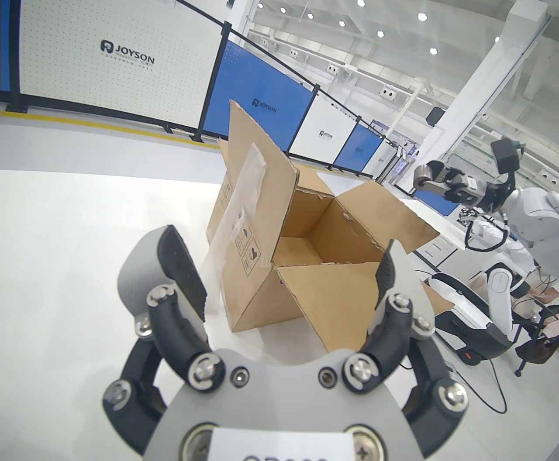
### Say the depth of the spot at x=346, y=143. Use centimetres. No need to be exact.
412 centimetres

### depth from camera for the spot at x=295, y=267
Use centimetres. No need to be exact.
25 centimetres

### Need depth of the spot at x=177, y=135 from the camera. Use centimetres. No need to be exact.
230 centimetres

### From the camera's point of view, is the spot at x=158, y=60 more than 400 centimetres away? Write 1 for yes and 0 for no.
0

